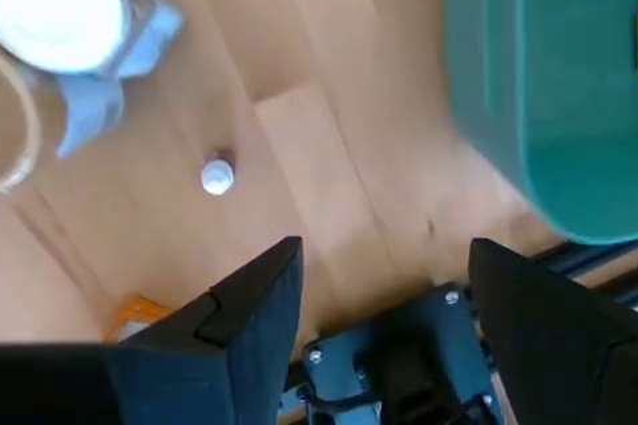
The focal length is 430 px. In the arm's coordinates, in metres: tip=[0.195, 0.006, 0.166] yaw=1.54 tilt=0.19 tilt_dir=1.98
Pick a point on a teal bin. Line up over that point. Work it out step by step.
Teal bin: at (637, 154)
Spot straight below the gripper: (319, 134)
Error right in the picture ≈ 0.211 m
Error up in the picture ≈ -0.012 m
Picture right, in the arm's axes = (cos(yaw), sin(yaw)) = (cos(1.54), sin(1.54)) = (0.031, 1.000)
Picture up, in the arm's axes = (-sin(yaw), cos(yaw)) = (-1.000, 0.031)
Move = error right * picture right + error up * picture up = 0.211 * (0.031, 1.000) + (-0.012) * (-1.000, 0.031) = (0.019, 0.211) m
Goal = tip + move = (0.195, 0.006) + (0.019, 0.211) = (0.214, 0.217) m
Distance to move = sqrt(0.019^2 + 0.211^2) = 0.212 m
Already lined up (within 0.02 m)? 0.212 >= 0.02, so no
